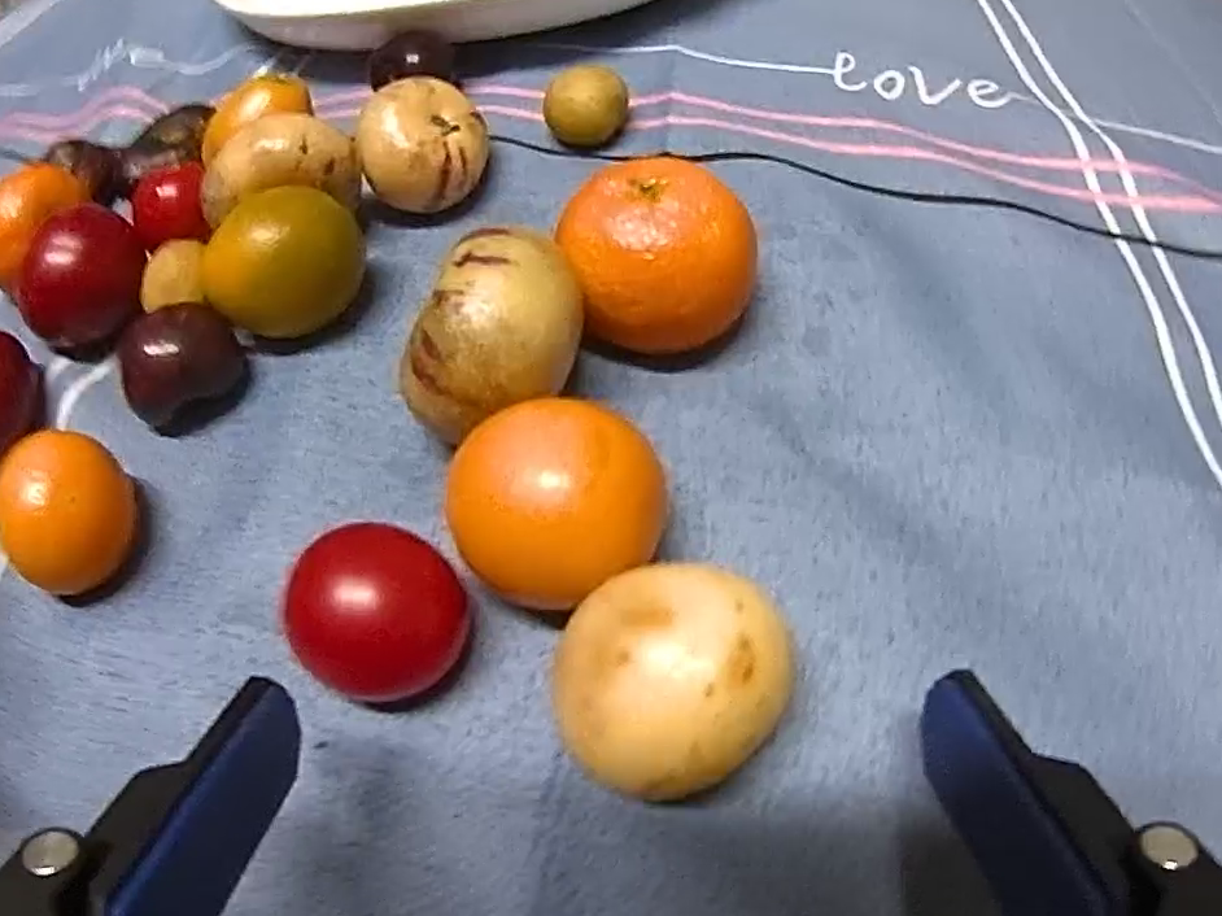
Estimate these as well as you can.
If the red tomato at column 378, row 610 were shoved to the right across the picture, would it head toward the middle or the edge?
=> the middle
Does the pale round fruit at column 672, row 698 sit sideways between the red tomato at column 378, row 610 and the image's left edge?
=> no
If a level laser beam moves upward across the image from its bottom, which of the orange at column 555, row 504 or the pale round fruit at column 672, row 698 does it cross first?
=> the pale round fruit
